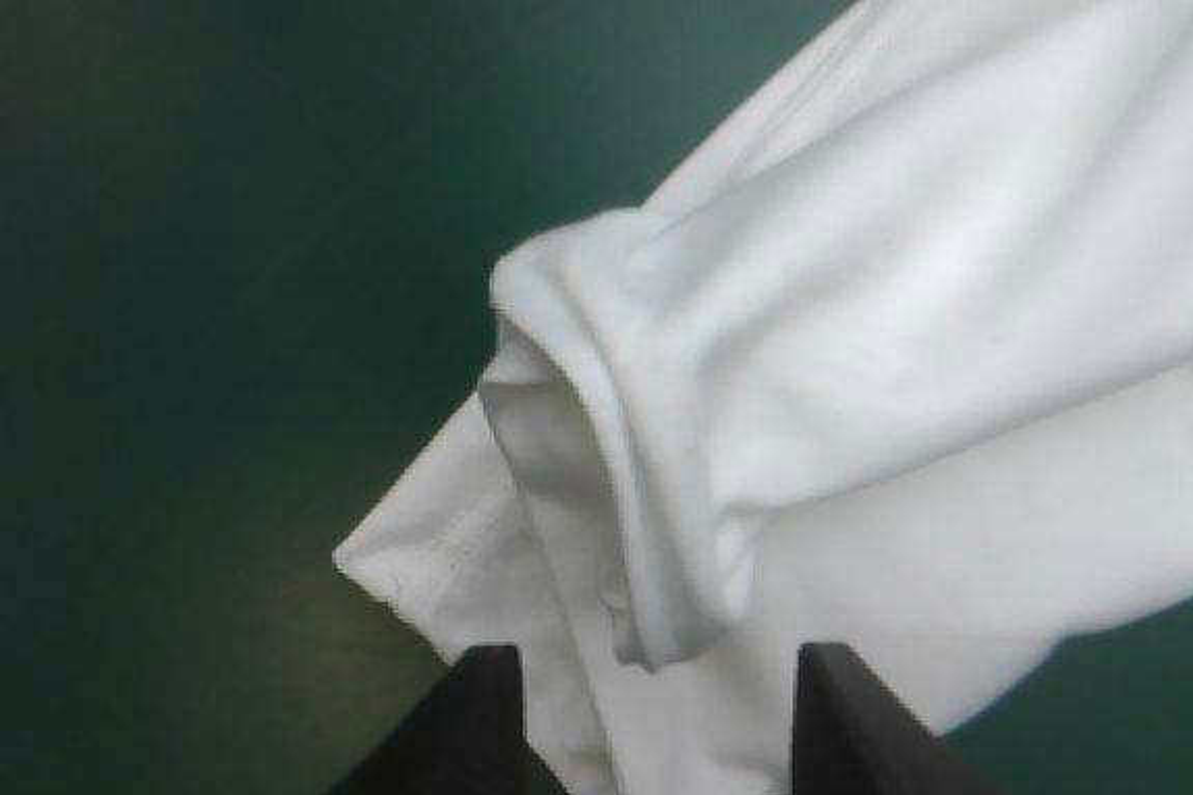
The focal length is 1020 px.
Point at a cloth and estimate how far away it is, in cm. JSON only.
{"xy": [938, 378], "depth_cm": 18.2}
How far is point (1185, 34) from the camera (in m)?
0.190
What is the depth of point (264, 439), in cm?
22.5
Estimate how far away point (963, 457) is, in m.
0.213
